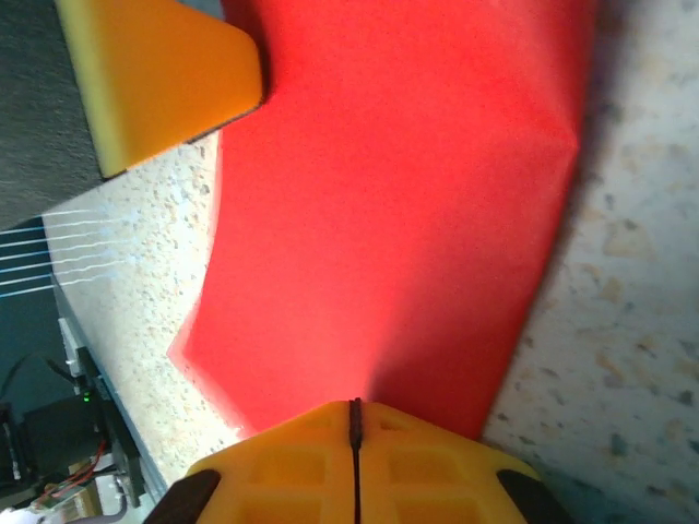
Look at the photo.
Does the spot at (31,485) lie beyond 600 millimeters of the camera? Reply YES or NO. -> NO
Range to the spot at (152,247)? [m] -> Maybe 0.20 meters.
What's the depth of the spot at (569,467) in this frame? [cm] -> The camera is 6 centimeters from the spot at (569,467).
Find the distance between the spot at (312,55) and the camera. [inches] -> The camera is 3 inches from the spot at (312,55).
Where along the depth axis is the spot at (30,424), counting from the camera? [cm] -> Roughly 38 centimeters from the viewpoint.
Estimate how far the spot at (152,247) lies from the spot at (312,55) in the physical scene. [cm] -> Looks like 15 centimeters.
